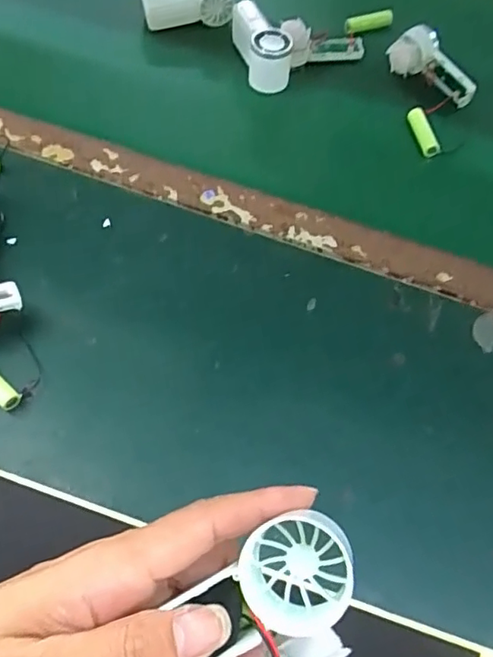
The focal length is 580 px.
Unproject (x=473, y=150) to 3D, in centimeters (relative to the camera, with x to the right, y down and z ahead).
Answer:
(20.5, -16.0, 54.0)

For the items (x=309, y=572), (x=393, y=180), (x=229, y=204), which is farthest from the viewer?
(x=393, y=180)

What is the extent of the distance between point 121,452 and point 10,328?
0.453 ft

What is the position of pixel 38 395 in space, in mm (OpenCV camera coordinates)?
(-149, 48, 407)

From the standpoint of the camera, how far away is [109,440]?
39.4 centimetres

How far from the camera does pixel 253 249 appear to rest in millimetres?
481

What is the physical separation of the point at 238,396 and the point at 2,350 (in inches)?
7.16

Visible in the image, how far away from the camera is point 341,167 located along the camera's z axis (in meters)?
0.582

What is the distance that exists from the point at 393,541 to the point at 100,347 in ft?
0.792

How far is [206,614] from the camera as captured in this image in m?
0.205

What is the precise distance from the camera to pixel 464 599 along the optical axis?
0.357m

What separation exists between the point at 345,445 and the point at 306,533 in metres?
0.178

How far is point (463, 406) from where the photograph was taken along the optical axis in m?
0.418

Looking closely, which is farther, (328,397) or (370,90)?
(370,90)

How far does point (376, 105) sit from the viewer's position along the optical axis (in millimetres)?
566

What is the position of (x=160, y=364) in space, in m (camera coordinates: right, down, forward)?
(-0.063, 0.027, 0.419)

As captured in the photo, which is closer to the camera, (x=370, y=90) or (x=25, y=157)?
(x=25, y=157)

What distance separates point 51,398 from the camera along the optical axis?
0.406 metres

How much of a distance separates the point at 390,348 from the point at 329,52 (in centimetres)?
33.5

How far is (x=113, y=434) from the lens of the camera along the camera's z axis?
39.7 cm

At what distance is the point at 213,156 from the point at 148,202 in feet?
0.538

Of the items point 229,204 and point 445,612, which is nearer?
point 445,612

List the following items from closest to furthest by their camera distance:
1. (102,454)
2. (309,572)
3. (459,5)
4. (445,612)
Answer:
(309,572) < (445,612) < (102,454) < (459,5)
